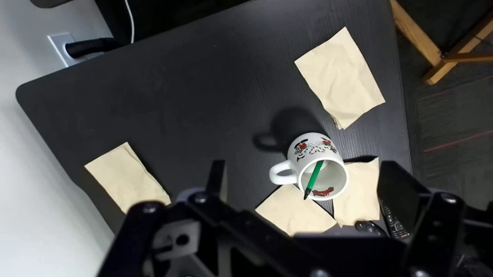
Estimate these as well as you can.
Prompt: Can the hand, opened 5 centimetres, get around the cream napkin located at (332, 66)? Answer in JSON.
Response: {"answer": false}

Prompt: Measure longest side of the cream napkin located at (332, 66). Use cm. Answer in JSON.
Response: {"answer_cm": 16.1}

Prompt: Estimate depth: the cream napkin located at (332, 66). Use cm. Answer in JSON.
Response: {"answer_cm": 51.8}

